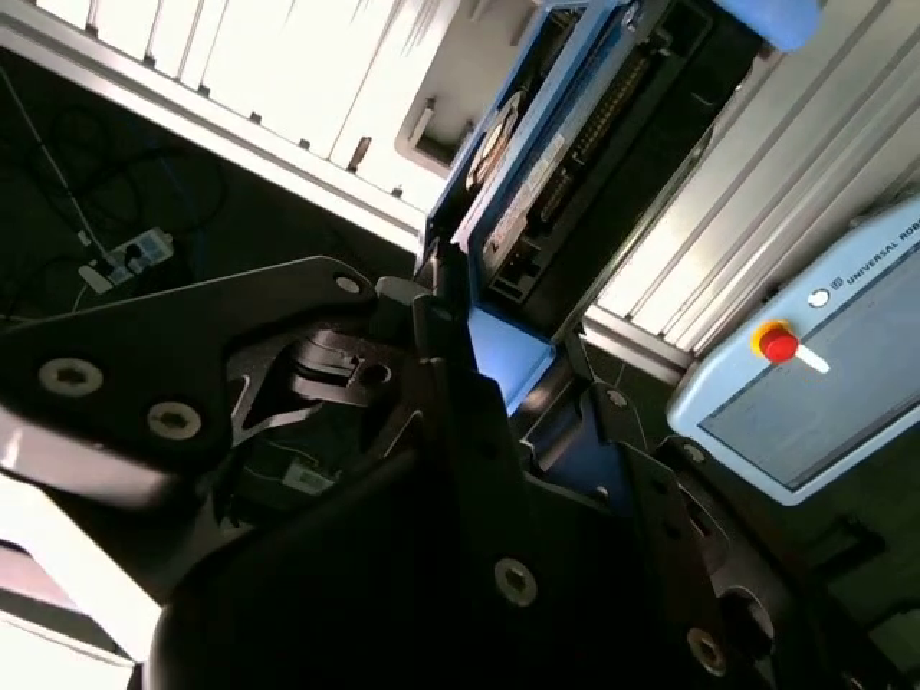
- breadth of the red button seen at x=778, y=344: 0.030 m
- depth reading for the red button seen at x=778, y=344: 0.479 m
